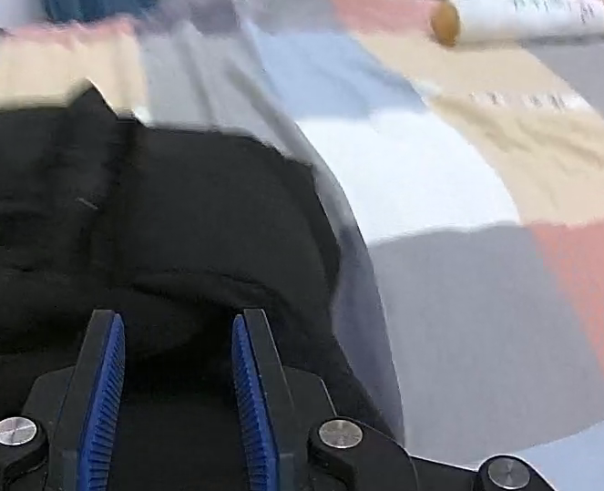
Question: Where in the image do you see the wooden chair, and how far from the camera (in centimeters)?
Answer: wooden chair not visible

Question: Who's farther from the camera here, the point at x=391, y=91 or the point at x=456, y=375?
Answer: the point at x=391, y=91

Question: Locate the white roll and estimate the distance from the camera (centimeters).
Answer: x=534, y=16, 70 centimeters

